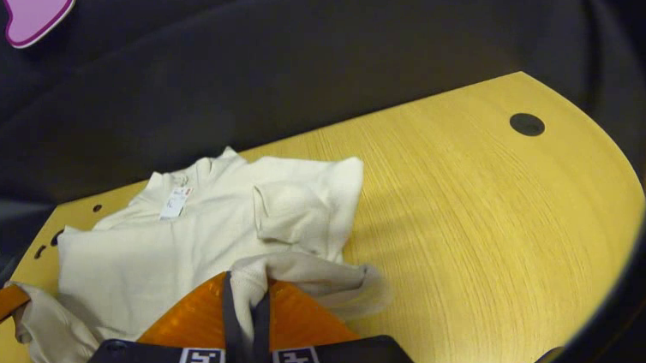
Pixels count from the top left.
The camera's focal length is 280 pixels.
What is the distance between the camera and the surface at (368, 2)? Approx. 25.3 cm.
The surface at (51, 231) is how far from the camera? Approx. 37.5 cm.
The surface at (68, 1) — depth? Approx. 12.2 cm.
